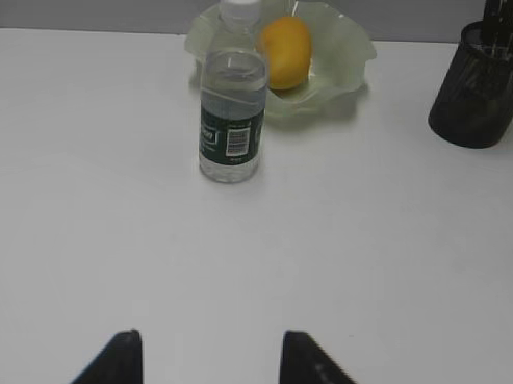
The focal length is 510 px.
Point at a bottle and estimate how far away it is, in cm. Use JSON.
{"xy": [234, 75], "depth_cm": 42.2}
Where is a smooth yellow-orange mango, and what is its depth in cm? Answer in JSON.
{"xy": [285, 41], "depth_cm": 58.0}
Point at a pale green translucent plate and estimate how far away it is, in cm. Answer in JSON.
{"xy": [342, 46], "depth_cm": 61.2}
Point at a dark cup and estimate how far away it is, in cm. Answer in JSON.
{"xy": [484, 88], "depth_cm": 49.6}
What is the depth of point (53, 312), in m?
0.399
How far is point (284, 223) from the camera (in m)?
0.466
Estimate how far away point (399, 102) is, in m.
0.594
